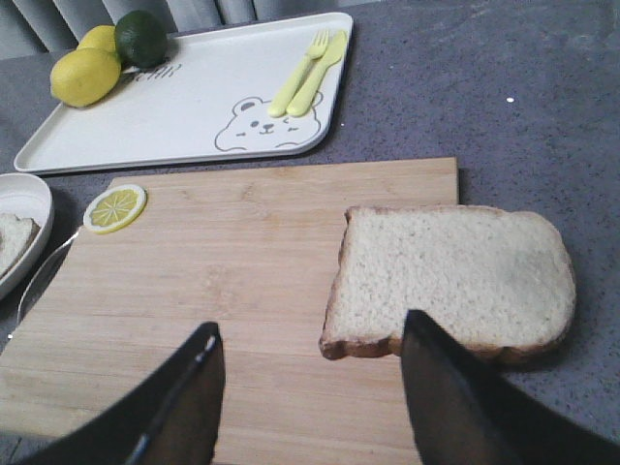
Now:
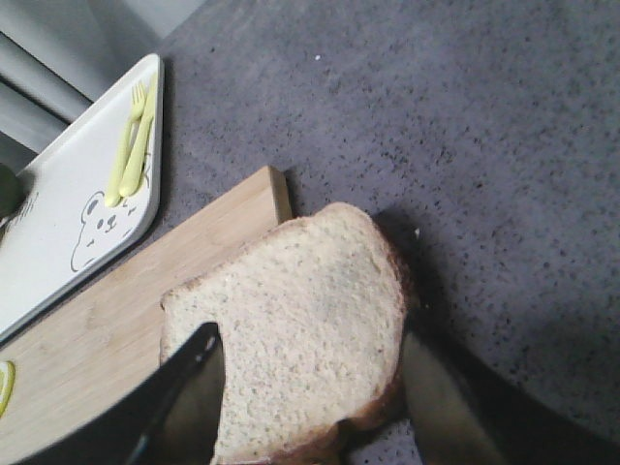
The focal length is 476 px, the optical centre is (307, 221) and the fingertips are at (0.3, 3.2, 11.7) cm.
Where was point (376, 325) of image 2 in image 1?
[549, 302]
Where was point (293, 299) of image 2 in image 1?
[479, 259]
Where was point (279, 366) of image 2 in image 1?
[459, 296]
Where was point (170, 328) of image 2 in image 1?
[355, 233]
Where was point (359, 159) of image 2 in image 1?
[530, 191]
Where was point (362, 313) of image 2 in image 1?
[538, 291]
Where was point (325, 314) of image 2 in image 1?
[506, 279]
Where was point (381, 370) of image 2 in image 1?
[547, 330]
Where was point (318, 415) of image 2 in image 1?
[488, 337]
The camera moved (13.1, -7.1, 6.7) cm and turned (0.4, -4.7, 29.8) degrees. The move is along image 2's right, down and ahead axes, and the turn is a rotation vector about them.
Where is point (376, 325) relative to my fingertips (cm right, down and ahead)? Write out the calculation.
Match in image 1: (549, 302)
Lens distortion: small
With the camera's turn undone = (549, 302) rotated by (-0.4, 4.7, -29.8) degrees = (609, 162)
Disparity in x = 609 - 376 = 233 px
Pixels from centre = 609 - 307 = 302 px
Depth = (focal length * move right - pixels from centre * move ahead) / disparity = (476 * 13.1 - 302 * 6.7) / 233 = (6235.6 - 2023.4) / 233 = 4212.2 / 233 = 18.1 cm
Right of the camera = (x - centre x) * depth / focal length = (376 - 307) * 18.1 / 476 = 2.6 cm
Down from the camera = (y - centre y) * depth / focal length = (325 - 221) * 18.1 / 476 = 4.0 cm
From the fingertips = (right, down, depth) - fingertips = (2.6, 4.0, 18.1) - (0.3, 3.2, 11.7) = (2.3, 0.8, 6.4) cm
Is that point where the fingertips would close? no
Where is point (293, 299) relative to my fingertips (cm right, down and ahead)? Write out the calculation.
Match in image 1: (479, 259)
Lens distortion: small
With the camera's turn undone = (479, 259) rotated by (-0.4, 4.7, -29.8) degrees = (520, 160)
Disparity in x = 520 - 293 = 227 px
Pixels from centre = 520 - 307 = 213 px
Depth = (focal length * move right - pixels from centre * move ahead) / disparity = (476 * 13.1 - 213 * 6.7) / 227 = (6235.6 - 1427.1) / 227 = 4808.5 / 227 = 21.2 cm
Right of the camera = (x - centre x) * depth / focal length = (293 - 307) * 21.2 / 476 = -0.6 cm
Down from the camera = (y - centre y) * depth / focal length = (299 - 221) * 21.2 / 476 = 3.5 cm
From the fingertips = (right, down, depth) - fingertips = (-0.6, 3.5, 21.2) - (0.3, 3.2, 11.7) = (-0.9, 0.3, 9.5) cm
Is that point where the fingertips would close? no
